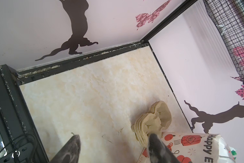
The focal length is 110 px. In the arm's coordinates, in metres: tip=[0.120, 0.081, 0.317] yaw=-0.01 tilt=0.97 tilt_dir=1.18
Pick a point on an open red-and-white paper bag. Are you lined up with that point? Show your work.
Open red-and-white paper bag: pixel (192, 148)
Spot straight below the gripper: (65, 133)
Gap right in the picture ~ 0.334 m
Gap up in the picture ~ -0.040 m
Picture right, in the arm's axes = (cos(yaw), sin(yaw)) = (cos(-0.01), sin(-0.01)) = (1.000, -0.010)
Picture up, in the arm's axes = (-sin(yaw), cos(yaw)) = (0.010, 1.000)
Move = gap right * picture right + gap up * picture up = 0.334 * (1.000, -0.010) + (-0.040) * (0.010, 1.000) = (0.334, -0.043) m
New position = tip + move = (0.120, 0.081) + (0.334, -0.043) = (0.454, 0.038) m
Distance to move = sqrt(0.334**2 + (-0.043)**2) = 0.337 m
Lined up (within 0.02 m)? 0.337 >= 0.02, so no
